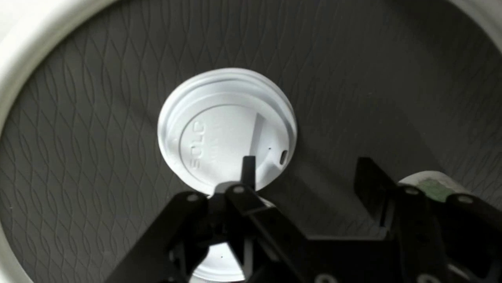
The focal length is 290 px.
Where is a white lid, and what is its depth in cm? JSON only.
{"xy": [227, 121], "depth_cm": 17.5}
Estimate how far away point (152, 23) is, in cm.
15.7
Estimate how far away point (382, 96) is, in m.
0.190
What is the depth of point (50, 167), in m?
0.197
